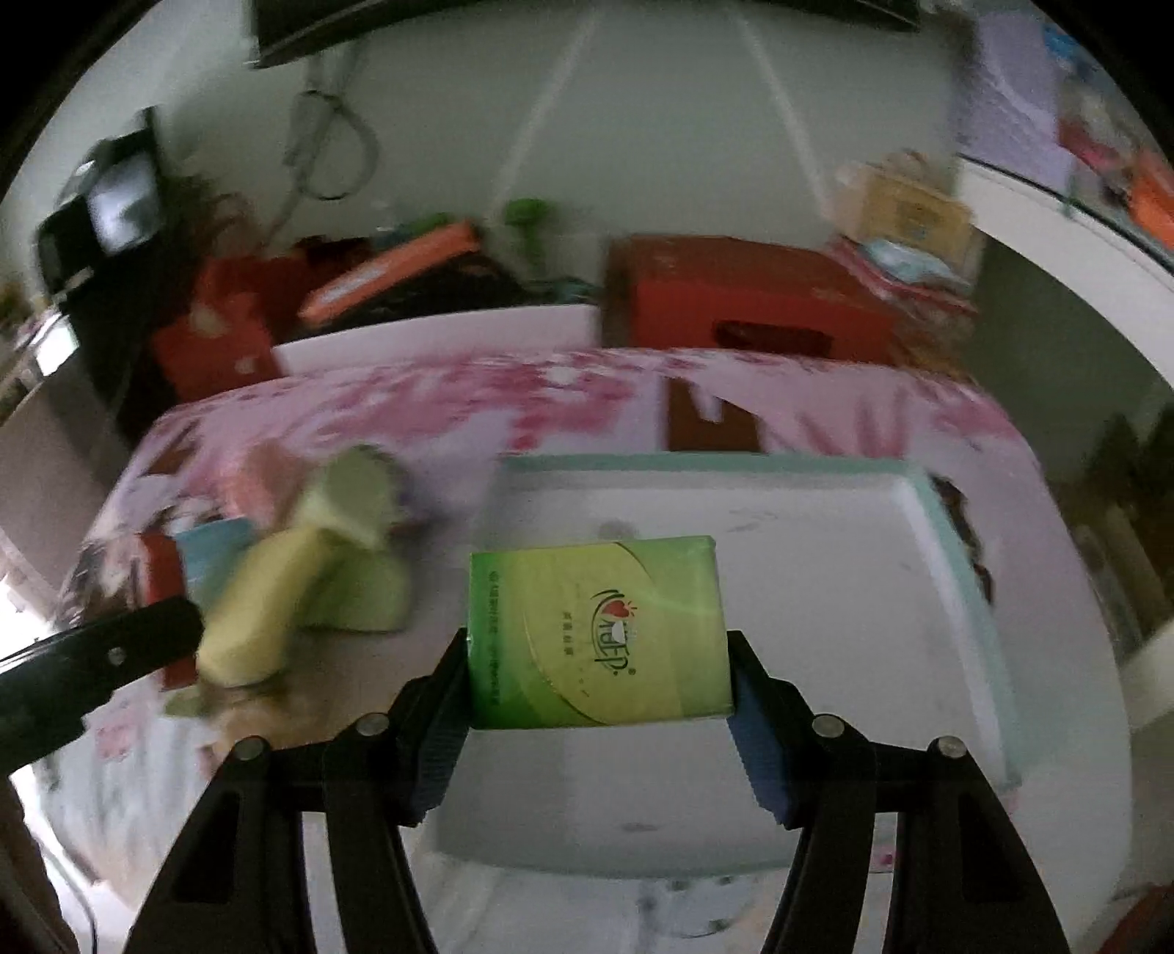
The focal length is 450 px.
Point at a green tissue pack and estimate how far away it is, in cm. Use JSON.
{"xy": [599, 632], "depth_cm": 10.1}
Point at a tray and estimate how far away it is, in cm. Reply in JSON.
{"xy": [844, 551], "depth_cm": 25.2}
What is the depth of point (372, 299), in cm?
41.0
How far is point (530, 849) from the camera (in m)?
0.16
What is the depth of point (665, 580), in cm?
10.6
